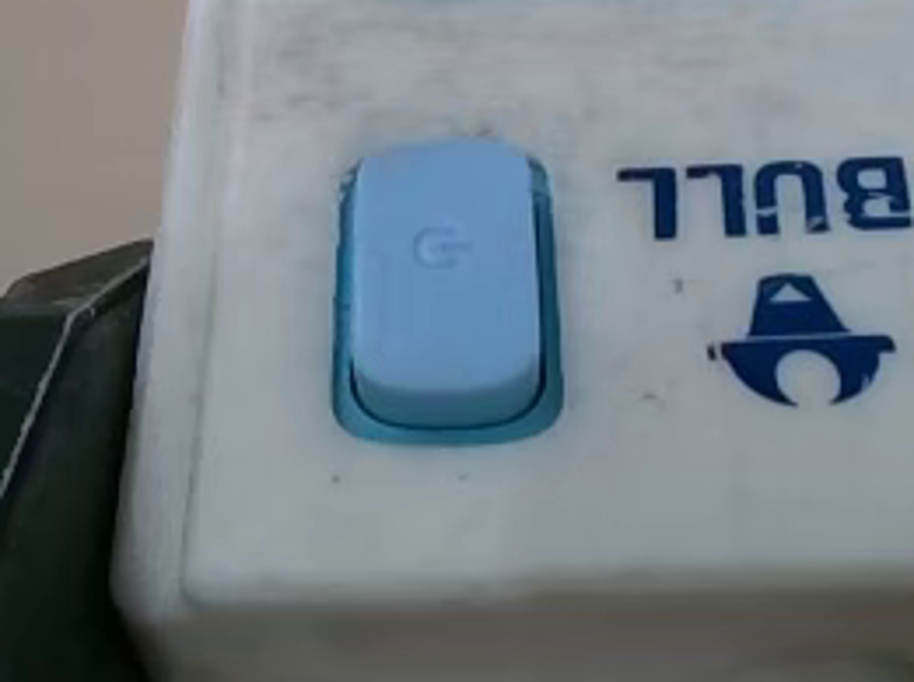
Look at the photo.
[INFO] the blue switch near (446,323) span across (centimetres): 1.1
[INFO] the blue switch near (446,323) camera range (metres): 0.075
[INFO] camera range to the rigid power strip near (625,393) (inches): 3.0
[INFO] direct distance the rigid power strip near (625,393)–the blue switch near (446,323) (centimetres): 1.0
